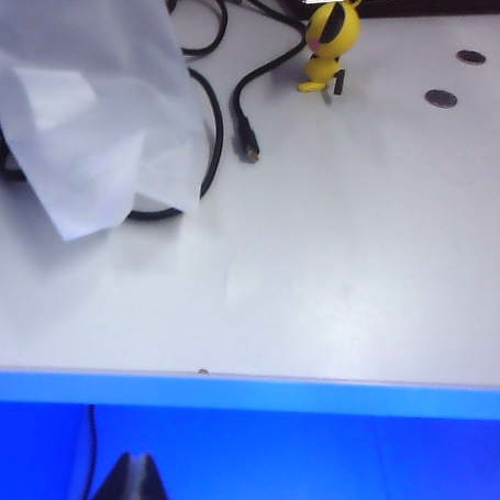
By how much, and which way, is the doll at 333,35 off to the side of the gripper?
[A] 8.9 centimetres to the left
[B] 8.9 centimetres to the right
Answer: B
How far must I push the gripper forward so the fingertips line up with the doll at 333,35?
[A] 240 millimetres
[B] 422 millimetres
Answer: A
